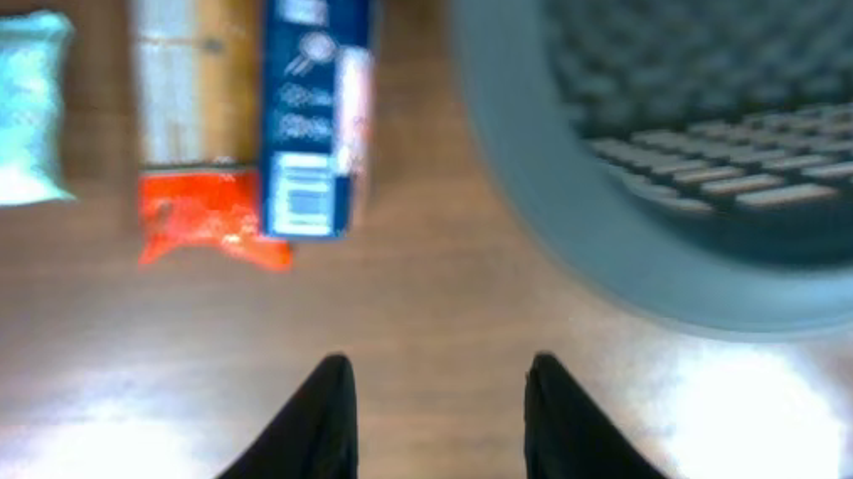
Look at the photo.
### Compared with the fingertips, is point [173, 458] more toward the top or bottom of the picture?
bottom

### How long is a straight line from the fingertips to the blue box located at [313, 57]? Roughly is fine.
252 mm

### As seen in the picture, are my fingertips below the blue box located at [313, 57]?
yes

